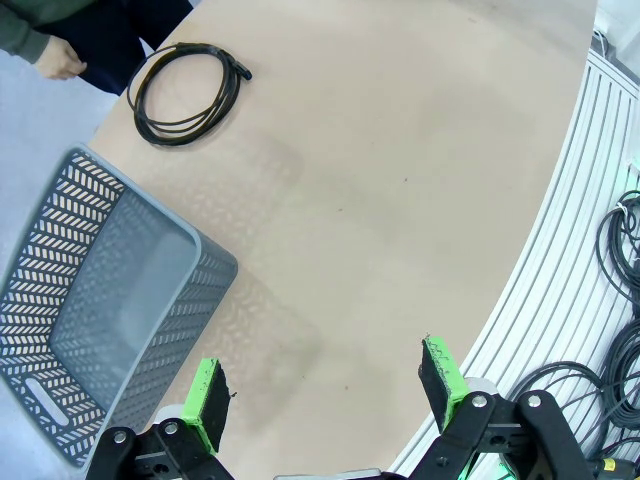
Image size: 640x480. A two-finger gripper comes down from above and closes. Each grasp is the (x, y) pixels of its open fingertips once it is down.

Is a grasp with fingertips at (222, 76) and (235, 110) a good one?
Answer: No

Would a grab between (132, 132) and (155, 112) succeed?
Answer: Yes

